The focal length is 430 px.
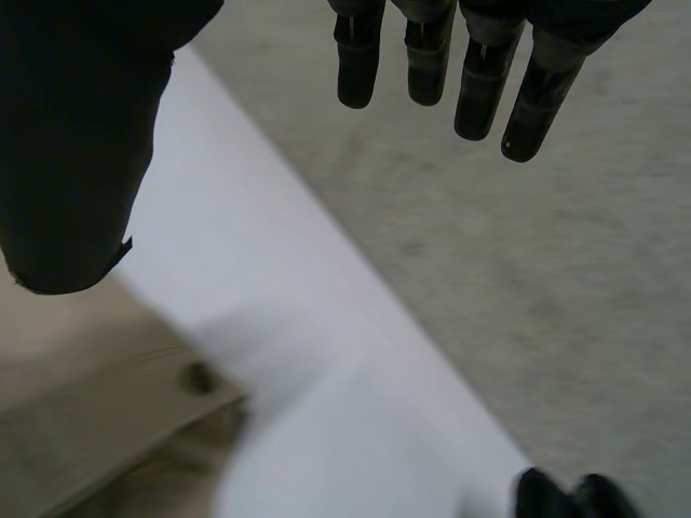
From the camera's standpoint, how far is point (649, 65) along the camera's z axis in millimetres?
508

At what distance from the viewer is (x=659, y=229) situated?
524 millimetres

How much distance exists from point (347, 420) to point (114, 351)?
207 millimetres

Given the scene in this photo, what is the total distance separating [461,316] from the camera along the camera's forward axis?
0.64 meters

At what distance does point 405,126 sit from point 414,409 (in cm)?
39.8

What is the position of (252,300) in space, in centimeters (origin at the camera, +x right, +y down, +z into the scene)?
(-8.3, 4.2, 39.6)

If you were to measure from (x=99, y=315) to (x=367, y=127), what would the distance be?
1.620ft

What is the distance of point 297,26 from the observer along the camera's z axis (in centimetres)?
68.3

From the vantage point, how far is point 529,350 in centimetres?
60.4

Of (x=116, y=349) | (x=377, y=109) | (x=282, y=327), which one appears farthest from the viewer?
(x=377, y=109)

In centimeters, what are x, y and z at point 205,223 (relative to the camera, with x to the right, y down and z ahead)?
(-13.5, -3.1, 42.4)

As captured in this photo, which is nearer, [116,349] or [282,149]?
[116,349]

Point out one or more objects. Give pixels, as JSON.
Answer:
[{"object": "waistband button", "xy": [199, 375]}]

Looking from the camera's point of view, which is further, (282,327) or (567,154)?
(567,154)

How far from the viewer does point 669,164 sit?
1.678 ft

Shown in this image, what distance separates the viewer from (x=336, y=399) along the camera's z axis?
389mm

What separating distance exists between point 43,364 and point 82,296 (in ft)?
0.18

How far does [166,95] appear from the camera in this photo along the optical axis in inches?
22.07
